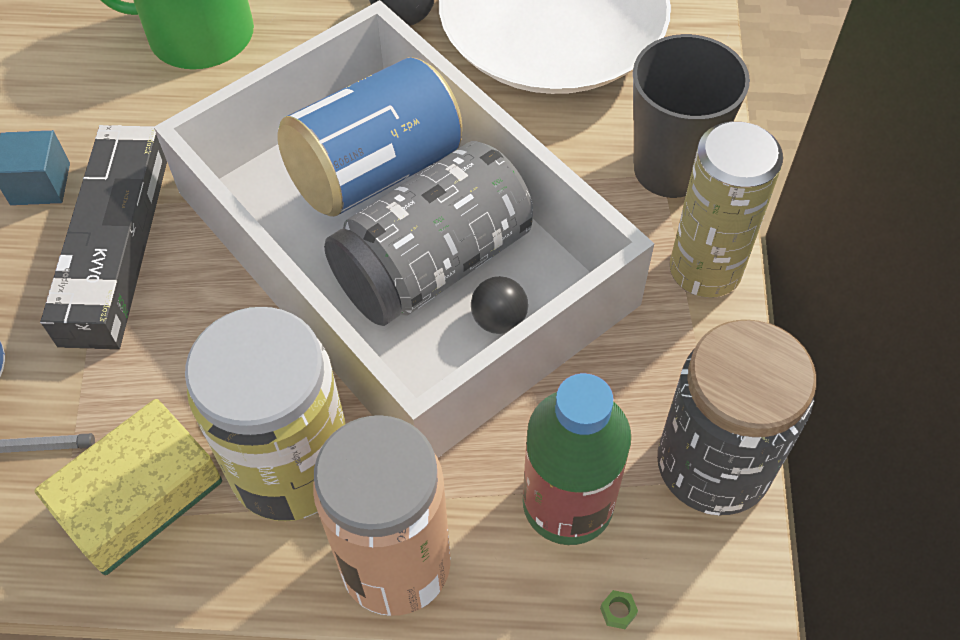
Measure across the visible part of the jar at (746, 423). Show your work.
Actual size ≈ 7.2 cm
Opposite edges: (676, 388), (792, 446)
Size in pixels = √((792 − 676)² + (446 − 388)²) = 130 px
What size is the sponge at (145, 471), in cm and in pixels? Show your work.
Actual size ≈ 9.1 cm
Opposite edges: (68, 534), (190, 436)
Size in pixels = √((190 − 68)² + (534 − 436)²) = 156 px
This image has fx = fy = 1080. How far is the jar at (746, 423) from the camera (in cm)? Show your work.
Distance from the camera = focal length × actual size ÷ size in pixels = 1080 × 7.2 ÷ 130 = 59.8 cm
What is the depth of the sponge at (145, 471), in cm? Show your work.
Distance from the camera = focal length × actual size ÷ size in pixels = 1080 × 9.1 ÷ 156 = 63.0 cm
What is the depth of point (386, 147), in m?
0.72
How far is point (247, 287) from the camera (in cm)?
78.3
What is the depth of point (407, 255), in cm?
70.8
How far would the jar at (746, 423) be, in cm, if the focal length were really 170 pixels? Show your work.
Distance from the camera = focal length × actual size ÷ size in pixels = 170 × 7.2 ÷ 130 = 9.4 cm
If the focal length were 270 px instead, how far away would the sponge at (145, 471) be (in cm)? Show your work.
Distance from the camera = focal length × actual size ÷ size in pixels = 270 × 9.1 ÷ 156 = 15.8 cm
